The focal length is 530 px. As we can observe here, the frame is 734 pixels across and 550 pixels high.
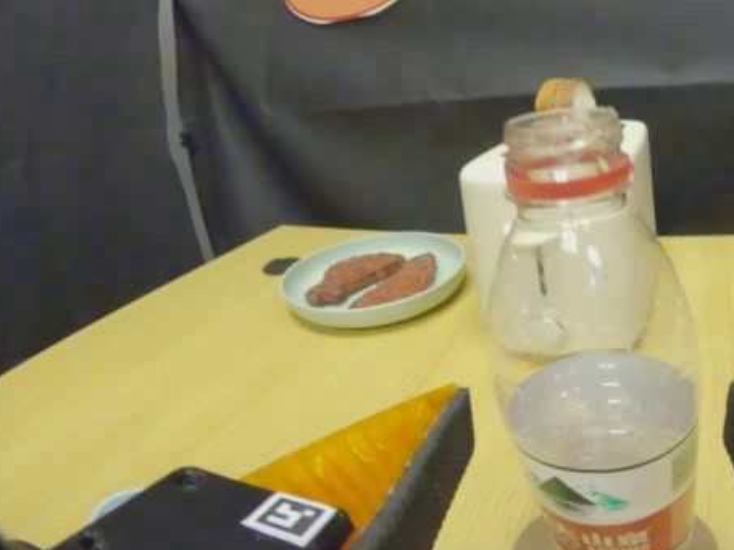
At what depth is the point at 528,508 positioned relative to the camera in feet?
0.85

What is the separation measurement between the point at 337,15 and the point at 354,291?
540 mm

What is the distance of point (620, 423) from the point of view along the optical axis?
0.409 feet

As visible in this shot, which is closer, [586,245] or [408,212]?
[586,245]

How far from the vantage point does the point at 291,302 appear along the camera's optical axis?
52.7 centimetres

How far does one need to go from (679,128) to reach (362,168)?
490mm

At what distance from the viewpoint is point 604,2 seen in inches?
20.81

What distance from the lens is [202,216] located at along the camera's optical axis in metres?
1.11

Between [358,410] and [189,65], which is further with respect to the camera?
[189,65]

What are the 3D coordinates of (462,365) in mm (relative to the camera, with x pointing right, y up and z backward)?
(69, -80, -402)

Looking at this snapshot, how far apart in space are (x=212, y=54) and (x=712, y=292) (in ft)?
3.20

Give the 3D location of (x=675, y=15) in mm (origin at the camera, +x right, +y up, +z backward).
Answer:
(346, 360, -480)

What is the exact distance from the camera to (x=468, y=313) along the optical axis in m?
0.47

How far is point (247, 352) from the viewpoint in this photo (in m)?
0.51

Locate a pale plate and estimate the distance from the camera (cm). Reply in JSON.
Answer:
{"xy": [373, 279], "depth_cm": 57.4}

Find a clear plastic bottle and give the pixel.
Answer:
(596, 360)

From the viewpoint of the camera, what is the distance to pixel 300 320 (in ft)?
1.79

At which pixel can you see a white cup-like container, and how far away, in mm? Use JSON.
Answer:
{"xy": [484, 207], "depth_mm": 353}

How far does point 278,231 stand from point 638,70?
60.0 centimetres

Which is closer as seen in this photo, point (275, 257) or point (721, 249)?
point (721, 249)
